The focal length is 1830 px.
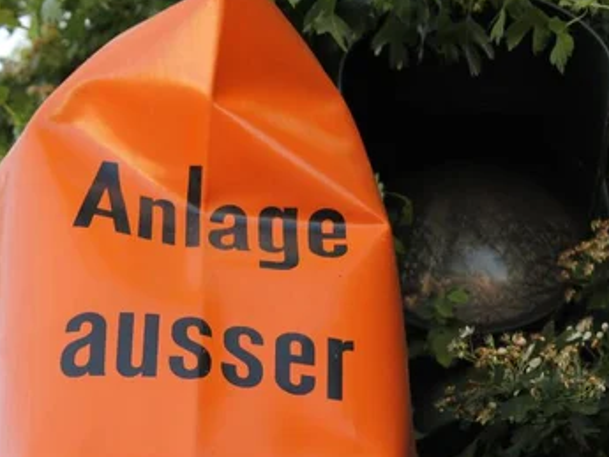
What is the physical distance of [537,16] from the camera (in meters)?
2.99

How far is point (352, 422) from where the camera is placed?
2156 millimetres

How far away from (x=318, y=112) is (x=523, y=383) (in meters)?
0.61

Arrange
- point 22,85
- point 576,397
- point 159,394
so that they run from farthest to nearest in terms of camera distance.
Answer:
1. point 22,85
2. point 576,397
3. point 159,394

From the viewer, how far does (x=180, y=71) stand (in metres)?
2.35

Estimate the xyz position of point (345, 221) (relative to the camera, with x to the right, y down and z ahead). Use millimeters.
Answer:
(51, -9, 2295)

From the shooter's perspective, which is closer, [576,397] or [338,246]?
[338,246]

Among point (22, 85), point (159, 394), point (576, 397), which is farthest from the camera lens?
point (22, 85)

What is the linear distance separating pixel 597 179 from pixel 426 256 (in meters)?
0.32

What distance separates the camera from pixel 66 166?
2.28 metres

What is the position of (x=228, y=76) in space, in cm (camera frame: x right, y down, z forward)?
(-10, -19, 235)

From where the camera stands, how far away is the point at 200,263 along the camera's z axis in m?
2.22

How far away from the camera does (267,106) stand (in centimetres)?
237

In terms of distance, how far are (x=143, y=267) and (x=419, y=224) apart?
109 cm

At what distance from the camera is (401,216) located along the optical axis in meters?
3.21

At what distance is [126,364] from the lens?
2.14m

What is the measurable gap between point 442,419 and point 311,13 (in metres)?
0.71

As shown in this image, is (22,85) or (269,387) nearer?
(269,387)

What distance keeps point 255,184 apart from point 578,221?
106cm

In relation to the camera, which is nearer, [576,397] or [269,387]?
[269,387]

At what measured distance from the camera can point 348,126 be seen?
2.41 meters

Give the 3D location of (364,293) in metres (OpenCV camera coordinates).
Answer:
(0.07, 0.08, 2.24)

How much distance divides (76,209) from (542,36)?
104cm
